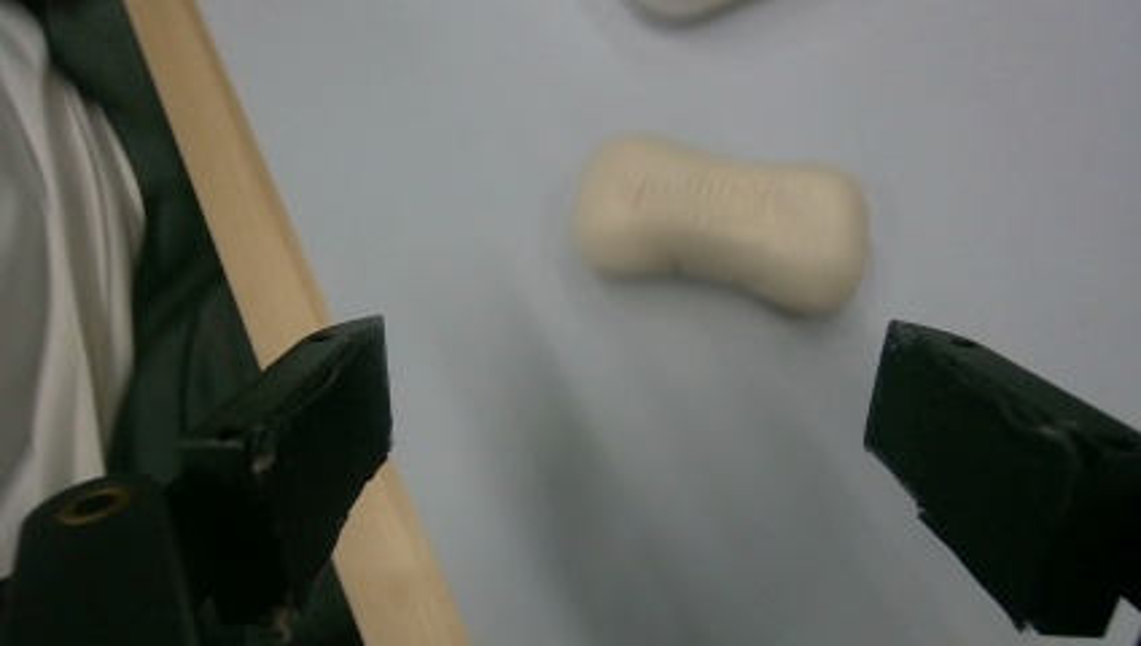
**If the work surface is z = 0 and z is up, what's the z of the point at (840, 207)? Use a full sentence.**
The point at (840, 207) is 3.0cm above the work surface.

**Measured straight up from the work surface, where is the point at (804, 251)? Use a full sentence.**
Measured up from the work surface, the point at (804, 251) is at 3.0cm.

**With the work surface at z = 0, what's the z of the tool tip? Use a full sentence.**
To bring its tips level with the work surface, the hand must descend 7.7cm.

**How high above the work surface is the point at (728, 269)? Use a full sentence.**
The point at (728, 269) is 2.4cm above the work surface.

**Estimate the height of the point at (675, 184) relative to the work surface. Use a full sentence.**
The point at (675, 184) is 3.0cm above the work surface.

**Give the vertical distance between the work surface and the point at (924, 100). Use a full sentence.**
Relative to the work surface, the height of the point at (924, 100) is 0.0cm.

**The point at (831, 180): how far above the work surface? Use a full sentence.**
The point at (831, 180) is 2.9cm above the work surface.

